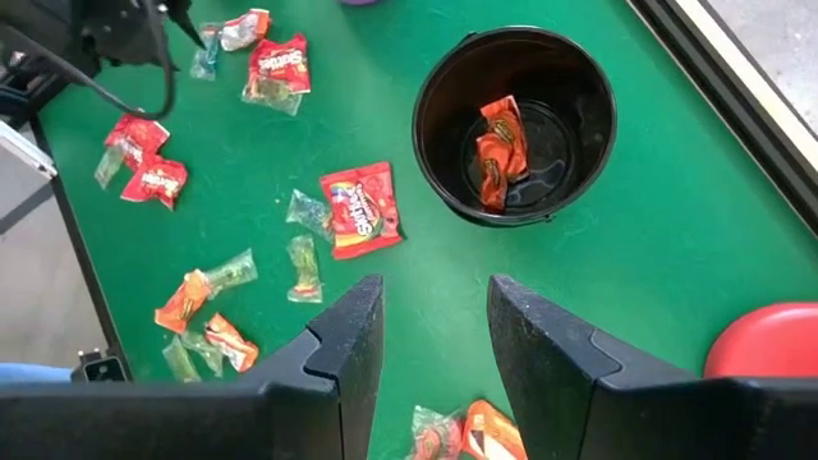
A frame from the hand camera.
- Is the red packet at (359, 192) too wide to fit between gripper fingers that open to 3 centimetres? (yes/no)
- yes
- Toward which side of the image, left or right, must the orange-red candy packet at (237, 349) move to be horizontally centred?
- right
- If the orange-red candy packet at (237, 349) stays put, which way does the black cup go to reach it, right or left?
- left
- To get to the black cup, what vertical direction in the photo does the red packet at (359, 192) need to move in?
- up
- Keeping the black cup where it is, which way must the red packet at (359, 192) be moved to reach it, right or left?
- right
- Tell me whether the red packet at (359, 192) needs to go down or up in the image to reach the orange-red candy packet at (237, 349).
- down
